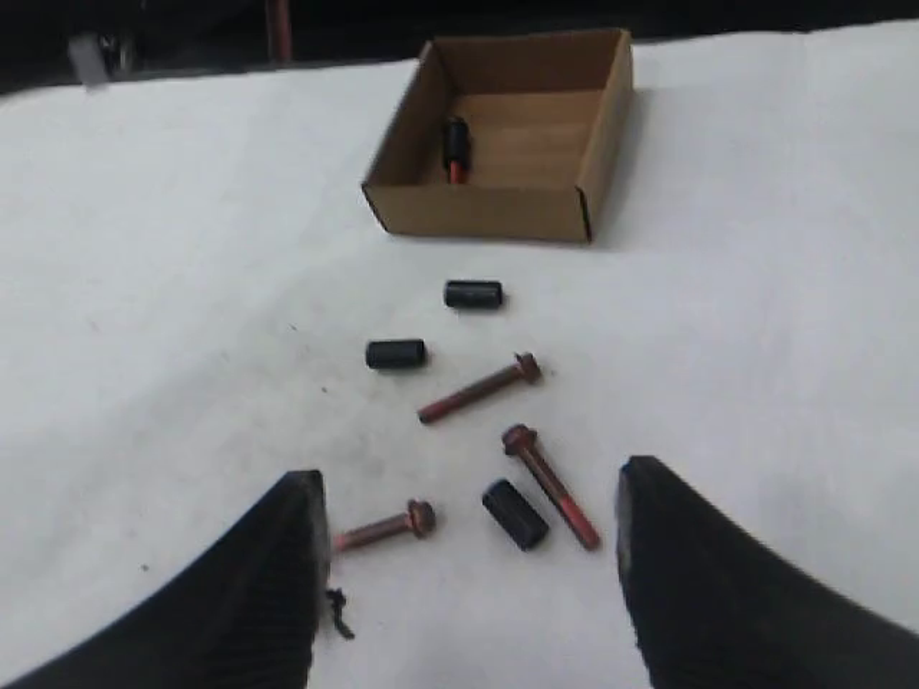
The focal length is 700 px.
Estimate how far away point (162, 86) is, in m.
0.686
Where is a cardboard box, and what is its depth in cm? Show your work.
Pixel: (481, 213)
Edge pixels: (388, 126), (623, 137)
Span in the image = sqrt((623 - 388)^2 + (137 - 126)^2) = 235 px
Real span ≈ 16.3 cm
Distance = focal length * real span / span in the image = 700 * 16.3 / 235 = 48.6 cm
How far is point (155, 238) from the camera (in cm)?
56.1
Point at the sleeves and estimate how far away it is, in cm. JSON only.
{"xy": [473, 293], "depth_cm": 42.5}
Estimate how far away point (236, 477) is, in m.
0.420
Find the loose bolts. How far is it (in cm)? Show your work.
Pixel: (481, 388)
Edge pixels: (418, 410), (537, 364)
Span in the image = sqrt((537 - 418)^2 + (410 - 364)^2) = 128 px
Real span ≈ 7.3 cm
Distance = focal length * real span / span in the image = 700 * 7.3 / 128 = 39.9 cm
